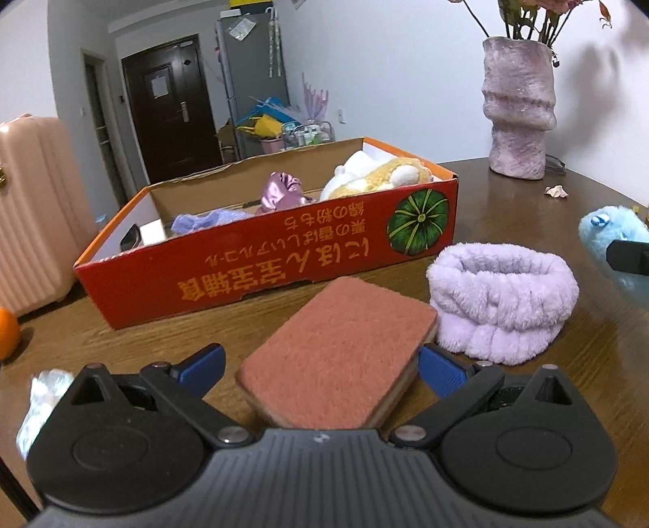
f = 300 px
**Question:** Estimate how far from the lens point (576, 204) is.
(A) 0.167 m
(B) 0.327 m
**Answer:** B

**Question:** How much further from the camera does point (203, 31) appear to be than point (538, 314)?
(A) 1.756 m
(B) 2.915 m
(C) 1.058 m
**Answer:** B

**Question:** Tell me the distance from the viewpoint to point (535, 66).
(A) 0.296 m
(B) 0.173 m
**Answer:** A

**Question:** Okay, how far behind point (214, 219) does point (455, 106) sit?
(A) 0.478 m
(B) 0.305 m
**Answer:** A

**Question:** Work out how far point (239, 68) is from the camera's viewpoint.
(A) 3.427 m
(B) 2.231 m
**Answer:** B

